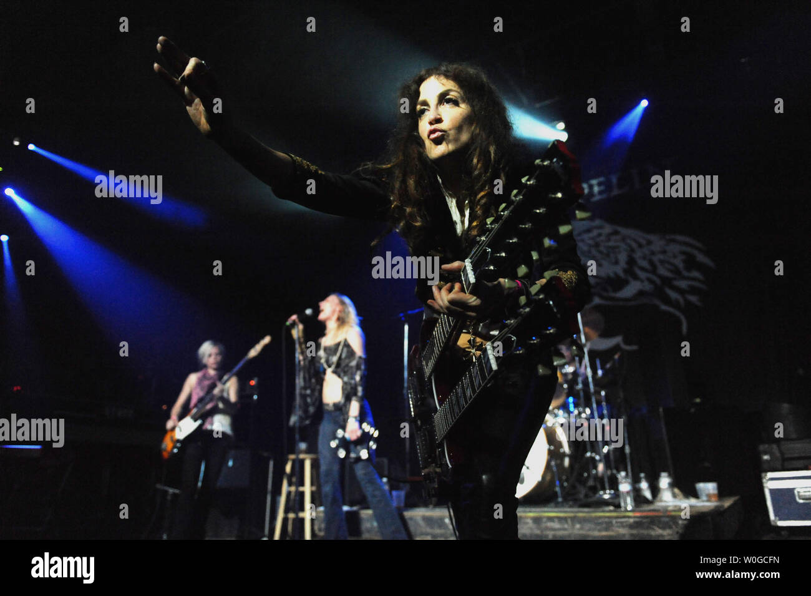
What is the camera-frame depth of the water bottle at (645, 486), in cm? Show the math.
Edge pixels: (640, 473), (649, 502)
Real size parallel to the image plane ~ 38.5 cm
Apparent size = sqrt((649 - 640)**2 + (502 - 473)**2) = 30 px
Focal length ~ 520 px
Depth = focal length * real size / apparent size = 520 * 38.5 / 30 = 667.3 cm
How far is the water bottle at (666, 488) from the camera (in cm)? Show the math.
Edge pixels: (666, 472), (666, 502)
Real size parallel to the image plane ~ 36.4 cm
Apparent size = 502 - 472 = 30 px
Depth = focal length * real size / apparent size = 520 * 36.4 / 30 = 630.9 cm
